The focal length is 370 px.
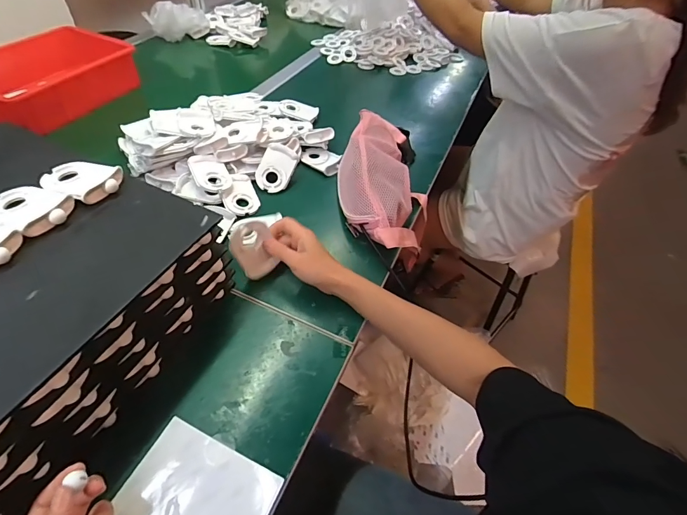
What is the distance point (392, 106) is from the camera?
43.30 inches

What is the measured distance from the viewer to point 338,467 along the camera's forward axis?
0.548 meters

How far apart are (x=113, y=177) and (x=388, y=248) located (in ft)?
1.176

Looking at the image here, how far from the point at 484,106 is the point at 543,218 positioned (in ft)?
1.159

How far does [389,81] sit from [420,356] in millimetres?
874

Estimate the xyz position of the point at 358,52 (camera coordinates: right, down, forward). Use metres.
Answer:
(0.043, -0.587, 1.054)

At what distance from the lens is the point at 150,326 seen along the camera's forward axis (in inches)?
15.02

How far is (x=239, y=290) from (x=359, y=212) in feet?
0.725

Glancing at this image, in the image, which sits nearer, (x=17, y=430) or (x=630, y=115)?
(x=17, y=430)

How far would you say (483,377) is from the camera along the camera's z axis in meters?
0.410

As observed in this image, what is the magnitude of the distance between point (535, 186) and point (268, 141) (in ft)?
2.044

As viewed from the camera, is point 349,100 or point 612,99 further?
point 349,100

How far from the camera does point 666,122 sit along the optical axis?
0.782m

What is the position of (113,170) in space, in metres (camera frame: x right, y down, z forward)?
(-0.263, -0.100, 0.422)

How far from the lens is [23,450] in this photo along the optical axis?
291 millimetres

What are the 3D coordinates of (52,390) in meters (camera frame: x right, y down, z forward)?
(-0.234, 0.107, 0.295)

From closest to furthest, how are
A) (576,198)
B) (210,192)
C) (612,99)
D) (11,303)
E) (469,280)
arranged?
(11,303)
(210,192)
(612,99)
(576,198)
(469,280)

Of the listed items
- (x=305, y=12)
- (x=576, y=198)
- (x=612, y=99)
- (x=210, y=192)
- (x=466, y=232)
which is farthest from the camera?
(x=305, y=12)

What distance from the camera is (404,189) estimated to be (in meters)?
0.617

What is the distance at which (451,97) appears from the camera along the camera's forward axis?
0.999 m

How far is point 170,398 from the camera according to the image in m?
0.474

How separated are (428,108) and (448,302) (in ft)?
2.386

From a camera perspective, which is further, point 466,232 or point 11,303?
point 466,232
